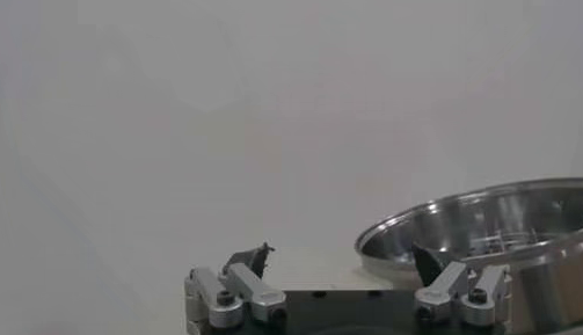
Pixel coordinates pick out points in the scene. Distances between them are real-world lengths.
distance from point column 43, row 314 to point column 80, row 328 is roughly 6.3 centimetres
distance from point column 208, row 45 to the steamer at column 552, row 252 is roughly 58.3 centimetres
distance from point column 558, row 137 to point column 148, row 262 is roughly 84.9 centimetres
distance from point column 161, row 179 to point column 263, row 75 is roughly 25.2 centimetres
The depth gap between the steamer at column 552, row 252 and the farther point column 161, row 179 is 39.6 centimetres.
The range from the camera to point column 43, row 314 is 67.5 centimetres.
